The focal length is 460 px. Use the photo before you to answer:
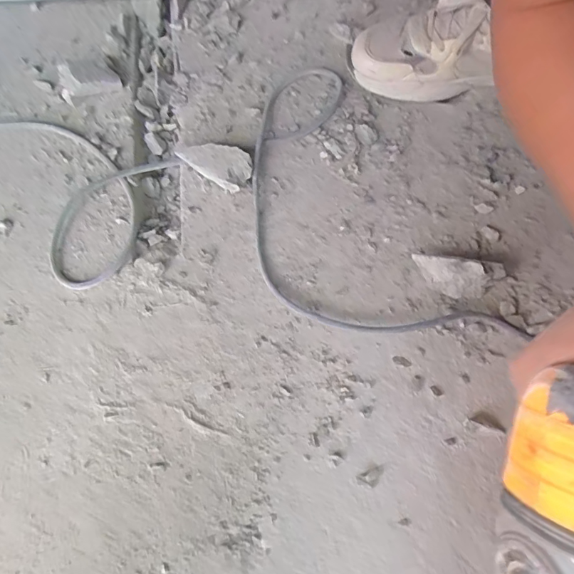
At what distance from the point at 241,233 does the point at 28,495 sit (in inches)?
12.80

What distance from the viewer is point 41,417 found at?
44.5 centimetres

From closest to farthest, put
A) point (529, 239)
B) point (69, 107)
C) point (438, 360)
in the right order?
point (438, 360), point (529, 239), point (69, 107)

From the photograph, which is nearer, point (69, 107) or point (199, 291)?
point (199, 291)

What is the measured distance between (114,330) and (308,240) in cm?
22.7

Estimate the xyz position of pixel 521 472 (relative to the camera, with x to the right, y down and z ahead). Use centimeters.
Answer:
(12.7, 10.0, 24.7)

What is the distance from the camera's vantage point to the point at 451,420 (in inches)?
16.83

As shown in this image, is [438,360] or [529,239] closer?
[438,360]

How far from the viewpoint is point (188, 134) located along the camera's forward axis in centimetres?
57.1

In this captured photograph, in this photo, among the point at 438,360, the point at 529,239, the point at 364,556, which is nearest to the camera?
the point at 364,556

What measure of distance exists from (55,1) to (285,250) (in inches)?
21.93

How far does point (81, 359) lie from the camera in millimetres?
464

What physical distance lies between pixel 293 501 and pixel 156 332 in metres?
0.21

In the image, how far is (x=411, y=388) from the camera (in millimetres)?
439

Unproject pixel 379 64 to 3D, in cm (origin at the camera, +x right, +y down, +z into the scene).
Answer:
(10.8, -26.0, 53.2)

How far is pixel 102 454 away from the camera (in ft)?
1.40

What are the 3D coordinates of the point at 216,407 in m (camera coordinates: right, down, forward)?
(-0.068, 0.116, 0.439)

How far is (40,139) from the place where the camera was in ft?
1.92

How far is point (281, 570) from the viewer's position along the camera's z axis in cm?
38.7

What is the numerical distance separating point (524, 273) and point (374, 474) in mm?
259

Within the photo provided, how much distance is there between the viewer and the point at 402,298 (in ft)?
1.55

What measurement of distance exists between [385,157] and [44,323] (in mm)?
424
